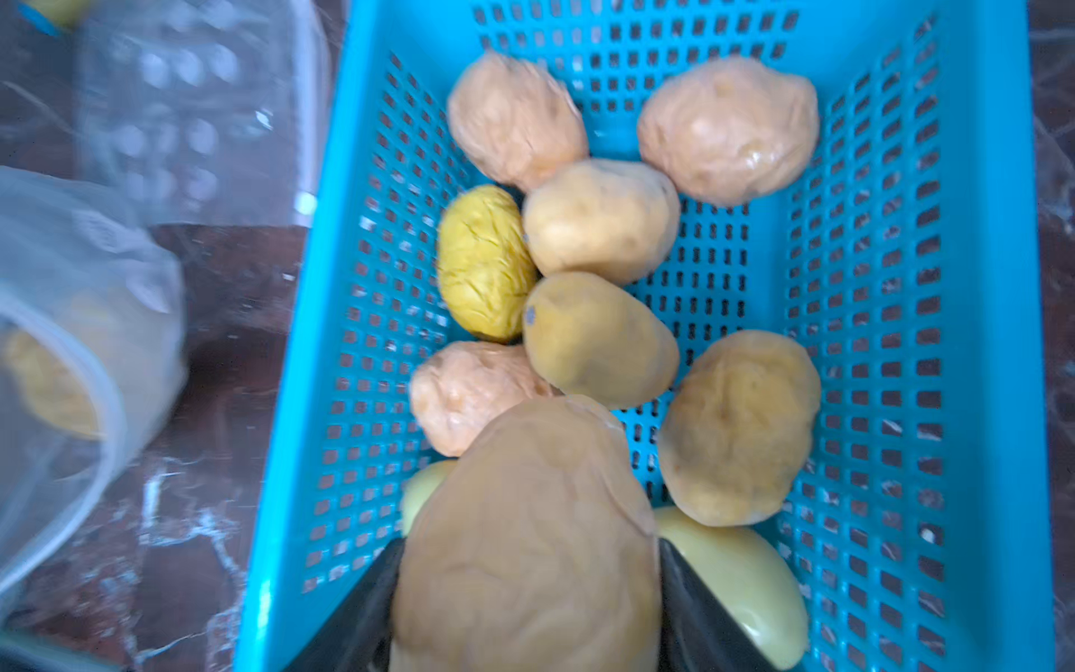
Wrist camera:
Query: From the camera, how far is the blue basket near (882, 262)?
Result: about 6.2 inches
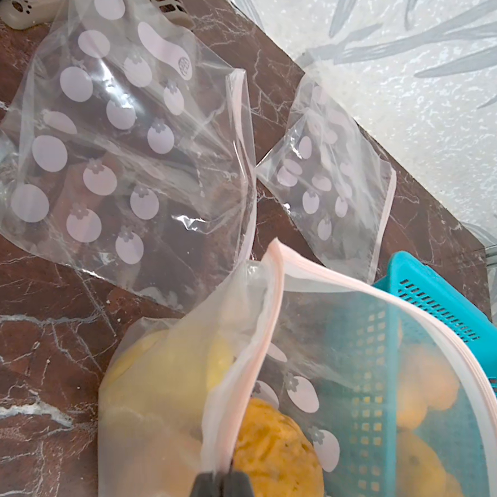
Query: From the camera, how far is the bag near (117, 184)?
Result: about 12.1 inches
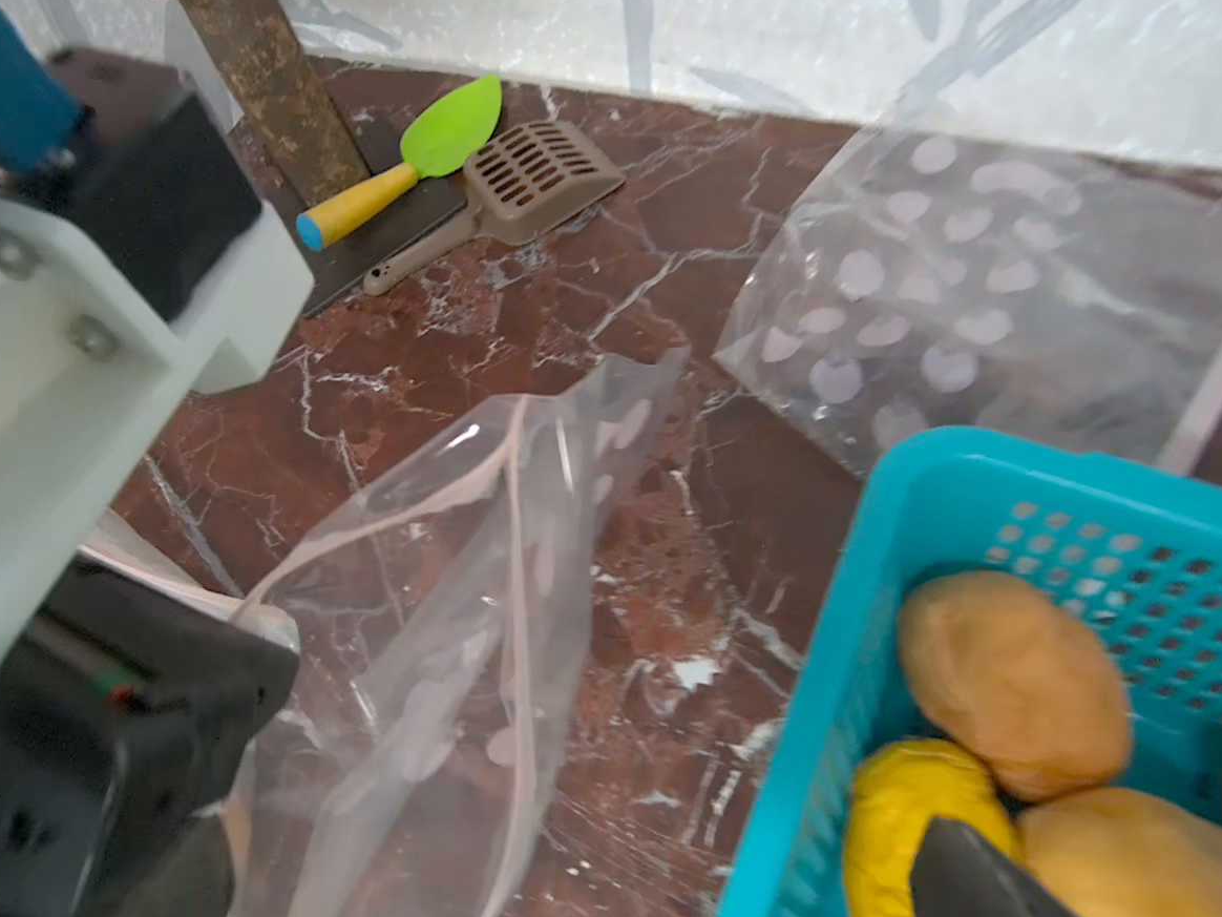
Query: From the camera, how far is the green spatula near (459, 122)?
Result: about 21.9 inches
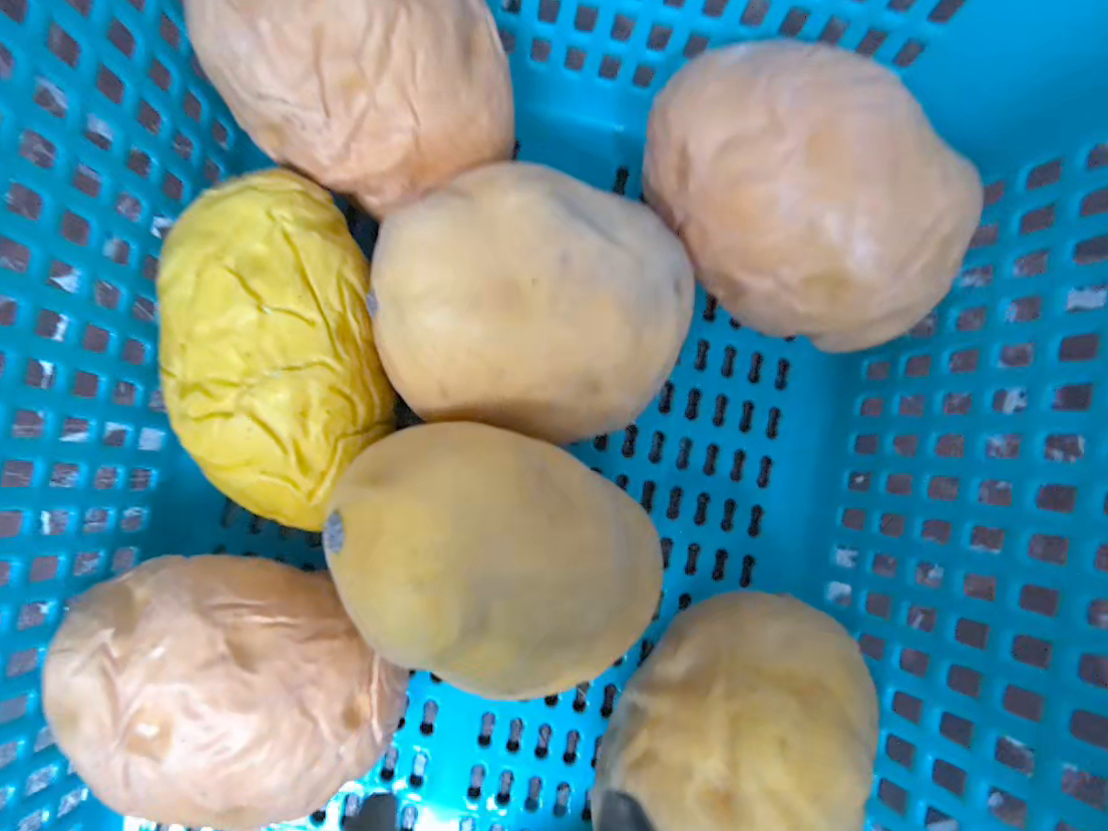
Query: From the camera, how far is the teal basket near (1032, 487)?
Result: about 6.1 inches
